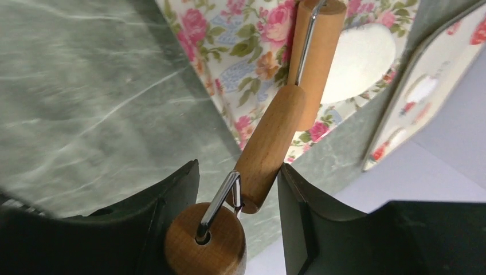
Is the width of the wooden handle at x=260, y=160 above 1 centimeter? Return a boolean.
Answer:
True
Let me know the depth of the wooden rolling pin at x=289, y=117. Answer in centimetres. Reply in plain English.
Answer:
Relative to the camera, the wooden rolling pin at x=289, y=117 sits at a depth of 15.6 centimeters.
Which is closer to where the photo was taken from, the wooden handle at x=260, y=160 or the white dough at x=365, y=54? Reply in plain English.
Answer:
Comparing the wooden handle at x=260, y=160 and the white dough at x=365, y=54, the smaller distance from the camera belongs to the wooden handle.
